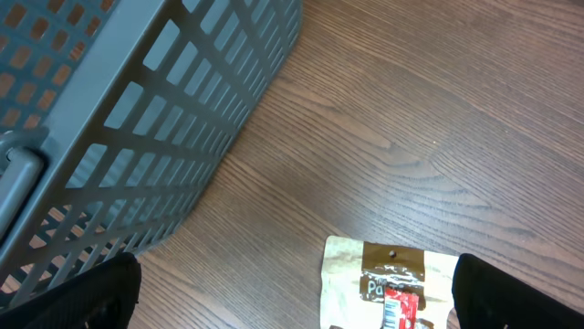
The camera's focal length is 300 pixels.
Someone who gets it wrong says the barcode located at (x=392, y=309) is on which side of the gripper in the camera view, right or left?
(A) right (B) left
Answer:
(B)
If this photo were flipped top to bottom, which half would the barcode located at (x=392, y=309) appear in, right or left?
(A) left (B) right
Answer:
(B)
